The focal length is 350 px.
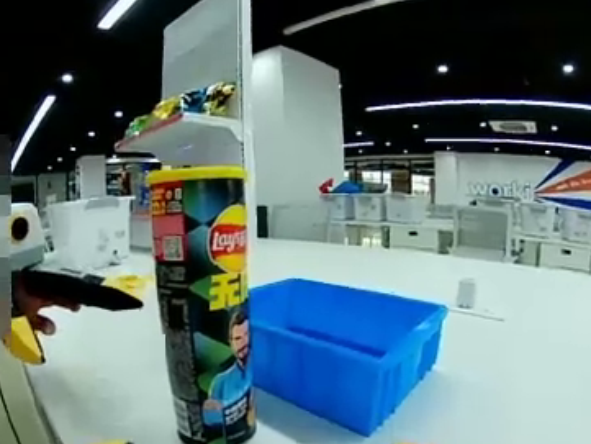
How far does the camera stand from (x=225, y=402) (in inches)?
8.41

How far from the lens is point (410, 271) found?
0.894 m

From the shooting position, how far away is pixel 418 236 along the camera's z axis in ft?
8.361

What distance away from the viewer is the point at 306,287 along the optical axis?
0.464 m

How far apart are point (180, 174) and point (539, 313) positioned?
0.638 m

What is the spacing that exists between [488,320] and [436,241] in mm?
2089

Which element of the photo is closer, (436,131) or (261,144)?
(261,144)

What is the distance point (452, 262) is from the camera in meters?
1.005

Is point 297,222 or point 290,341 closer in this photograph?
point 290,341

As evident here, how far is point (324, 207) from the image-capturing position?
10.416 ft

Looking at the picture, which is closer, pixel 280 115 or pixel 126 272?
pixel 126 272

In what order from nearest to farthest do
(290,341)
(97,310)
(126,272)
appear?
(290,341), (97,310), (126,272)

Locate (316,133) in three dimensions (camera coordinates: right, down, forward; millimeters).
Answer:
(230, -926, 3513)

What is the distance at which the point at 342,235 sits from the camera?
3.011 meters

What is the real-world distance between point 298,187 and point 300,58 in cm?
143.0

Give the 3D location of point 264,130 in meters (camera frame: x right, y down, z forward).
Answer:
(-0.280, -0.883, 3.209)

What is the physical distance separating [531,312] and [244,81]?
1.371 metres

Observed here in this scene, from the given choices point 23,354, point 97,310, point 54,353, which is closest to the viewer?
point 23,354

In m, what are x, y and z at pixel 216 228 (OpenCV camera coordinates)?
(-0.048, 0.003, 0.210)

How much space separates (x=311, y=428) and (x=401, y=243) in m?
2.521

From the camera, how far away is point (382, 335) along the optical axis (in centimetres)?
38.9

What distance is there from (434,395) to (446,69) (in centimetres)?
439.7

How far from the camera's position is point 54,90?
354.2 centimetres
